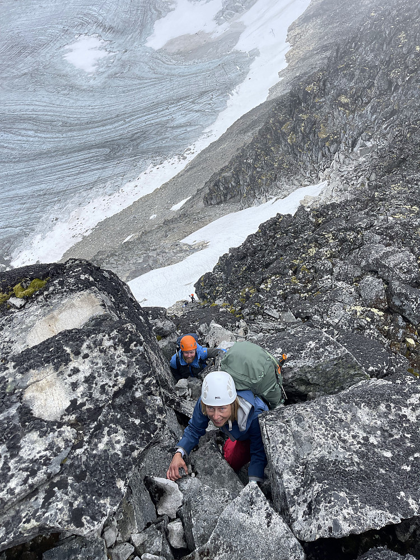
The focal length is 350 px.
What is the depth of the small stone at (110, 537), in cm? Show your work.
Endpoints: (109, 525), (109, 547)
True size: about 24.1 cm
Size in the image = 547 - 525 = 22 px
Depth = focal length * true size / size in the image = 350 * 24.1 / 22 = 383.4 cm
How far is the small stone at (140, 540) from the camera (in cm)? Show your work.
Endpoints: (132, 543), (146, 533)
True size: about 19.2 cm
Size in the image = sqrt((146 - 132)^2 + (543 - 533)^2) = 17 px
Depth = focal length * true size / size in the image = 350 * 19.2 / 17 = 395.3 cm
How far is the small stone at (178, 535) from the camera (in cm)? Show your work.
Endpoints: (173, 520), (179, 548)
True size: about 32.2 cm
Size in the image = sqrt((179 - 173)^2 + (548 - 520)^2) = 29 px
Depth = focal length * true size / size in the image = 350 * 32.2 / 29 = 388.6 cm
